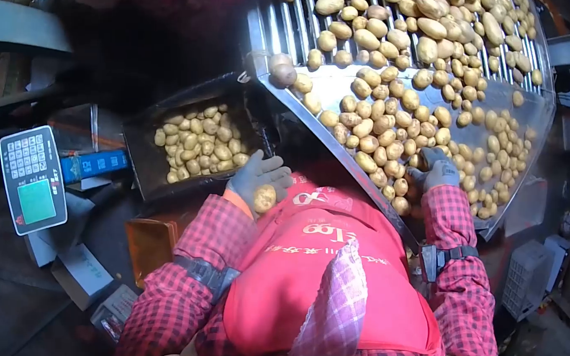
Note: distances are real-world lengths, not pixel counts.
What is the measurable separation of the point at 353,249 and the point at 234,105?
2.401 feet

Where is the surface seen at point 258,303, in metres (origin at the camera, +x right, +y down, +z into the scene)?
(-0.023, 0.122, 0.228)

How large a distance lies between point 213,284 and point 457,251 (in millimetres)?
439

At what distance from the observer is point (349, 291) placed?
0.133m

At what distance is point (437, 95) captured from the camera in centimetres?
52.9

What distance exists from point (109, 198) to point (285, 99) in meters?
1.565

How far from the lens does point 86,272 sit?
4.586 feet

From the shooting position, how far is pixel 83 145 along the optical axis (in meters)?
0.955

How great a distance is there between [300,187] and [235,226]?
0.274 metres

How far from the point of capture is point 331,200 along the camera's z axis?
58.9cm

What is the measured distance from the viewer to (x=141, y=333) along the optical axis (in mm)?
217

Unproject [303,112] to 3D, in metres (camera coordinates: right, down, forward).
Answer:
(0.038, -0.130, 0.503)

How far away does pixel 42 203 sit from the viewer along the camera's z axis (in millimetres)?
379

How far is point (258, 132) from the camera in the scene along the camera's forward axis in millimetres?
653

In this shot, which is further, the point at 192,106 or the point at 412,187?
the point at 192,106

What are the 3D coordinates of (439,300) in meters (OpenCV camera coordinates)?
(0.260, 0.186, 0.328)

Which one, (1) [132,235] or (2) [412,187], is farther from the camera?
(1) [132,235]

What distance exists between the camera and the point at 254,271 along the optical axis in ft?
0.973

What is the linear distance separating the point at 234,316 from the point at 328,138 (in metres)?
0.388

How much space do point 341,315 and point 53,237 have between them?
1956mm
